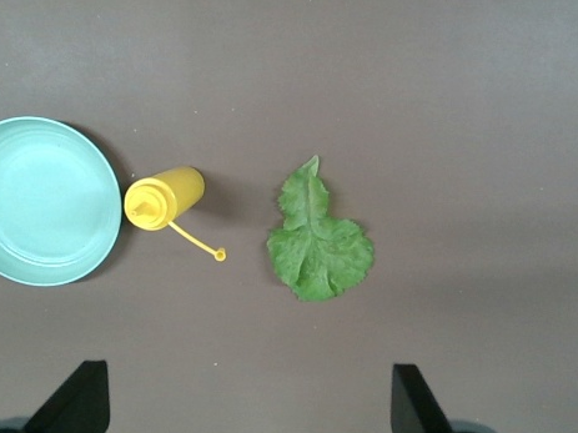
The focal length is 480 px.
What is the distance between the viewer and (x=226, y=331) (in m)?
0.602

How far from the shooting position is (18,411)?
631 millimetres

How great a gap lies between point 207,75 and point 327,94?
5.38 inches

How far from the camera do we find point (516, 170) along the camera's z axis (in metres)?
0.551

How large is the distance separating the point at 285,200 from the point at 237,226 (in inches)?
2.59

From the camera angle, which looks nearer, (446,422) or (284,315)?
(446,422)

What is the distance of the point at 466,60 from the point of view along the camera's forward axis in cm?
52.8

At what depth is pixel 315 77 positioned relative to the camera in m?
0.537

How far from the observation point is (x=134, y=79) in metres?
0.541

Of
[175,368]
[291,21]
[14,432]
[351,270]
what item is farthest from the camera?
[175,368]

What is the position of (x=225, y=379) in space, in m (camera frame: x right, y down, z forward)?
(-0.080, 0.206, 0.616)

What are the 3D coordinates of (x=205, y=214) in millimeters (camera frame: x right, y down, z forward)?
(-99, -3, 572)

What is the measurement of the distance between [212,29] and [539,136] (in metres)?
0.388

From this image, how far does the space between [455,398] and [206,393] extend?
313 millimetres

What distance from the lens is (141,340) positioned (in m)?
0.607

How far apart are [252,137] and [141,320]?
0.869 ft

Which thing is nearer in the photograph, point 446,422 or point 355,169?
point 446,422

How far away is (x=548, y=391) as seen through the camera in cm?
60.6

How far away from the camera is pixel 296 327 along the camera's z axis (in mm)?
598

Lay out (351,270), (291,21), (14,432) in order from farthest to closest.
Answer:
1. (351,270)
2. (291,21)
3. (14,432)

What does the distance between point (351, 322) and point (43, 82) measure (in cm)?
45.9

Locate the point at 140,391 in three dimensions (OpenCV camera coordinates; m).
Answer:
(-0.190, 0.223, 0.622)

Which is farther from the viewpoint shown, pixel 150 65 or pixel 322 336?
pixel 322 336
